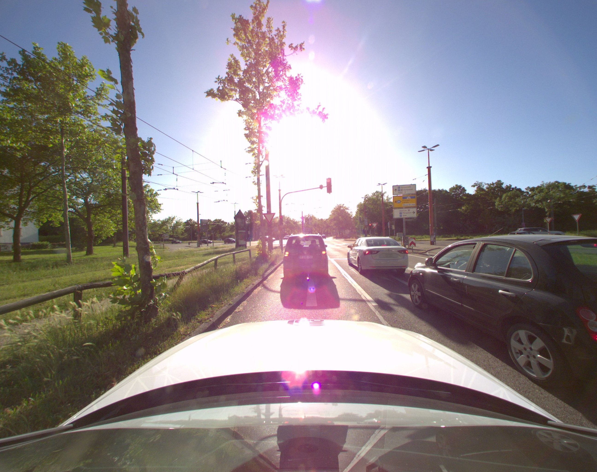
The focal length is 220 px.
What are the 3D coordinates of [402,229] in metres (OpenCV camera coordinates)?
(31.94, -1.64, 71.61)

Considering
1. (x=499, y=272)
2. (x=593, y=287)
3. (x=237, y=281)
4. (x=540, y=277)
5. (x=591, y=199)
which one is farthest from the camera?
(x=591, y=199)

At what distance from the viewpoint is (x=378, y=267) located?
26.7ft

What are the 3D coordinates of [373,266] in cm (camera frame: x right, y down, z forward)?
(257, 114, 818)

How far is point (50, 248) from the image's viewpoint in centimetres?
3800

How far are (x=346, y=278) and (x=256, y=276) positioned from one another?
320 cm

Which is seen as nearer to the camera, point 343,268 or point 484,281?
point 484,281

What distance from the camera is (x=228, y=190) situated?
72.4 feet

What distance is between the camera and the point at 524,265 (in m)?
2.60

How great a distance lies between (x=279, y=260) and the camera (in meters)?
13.0

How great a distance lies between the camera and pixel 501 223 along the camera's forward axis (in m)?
58.0

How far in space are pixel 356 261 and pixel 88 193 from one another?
29058mm

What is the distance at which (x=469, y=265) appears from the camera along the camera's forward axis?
3312 mm

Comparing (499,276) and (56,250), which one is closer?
(499,276)

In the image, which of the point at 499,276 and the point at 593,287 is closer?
the point at 593,287

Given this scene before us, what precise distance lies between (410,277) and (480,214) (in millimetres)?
72973

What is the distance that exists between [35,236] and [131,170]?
57640 millimetres

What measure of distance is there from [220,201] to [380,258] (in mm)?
18528

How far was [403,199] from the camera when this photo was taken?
22.1 meters

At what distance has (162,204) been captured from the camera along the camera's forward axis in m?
31.4

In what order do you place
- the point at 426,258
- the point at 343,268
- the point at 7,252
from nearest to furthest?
the point at 426,258, the point at 343,268, the point at 7,252

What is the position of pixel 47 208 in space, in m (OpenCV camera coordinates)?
(-30.00, -2.99, 26.22)

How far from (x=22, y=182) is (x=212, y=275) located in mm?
30409
